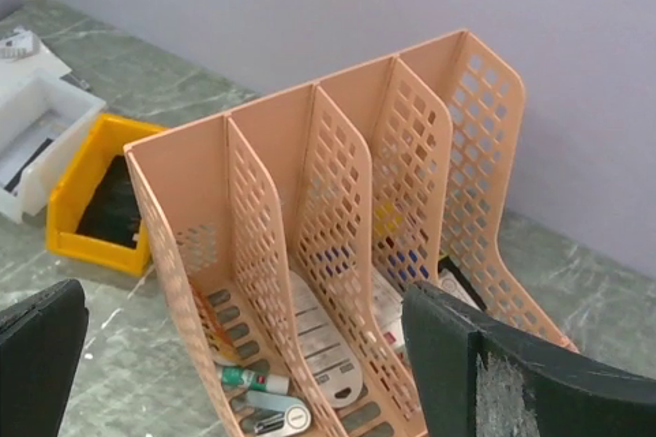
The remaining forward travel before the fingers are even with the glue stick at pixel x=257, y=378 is 15 cm.
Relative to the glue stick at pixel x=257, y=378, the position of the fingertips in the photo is higher.
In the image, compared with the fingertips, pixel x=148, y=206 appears higher.
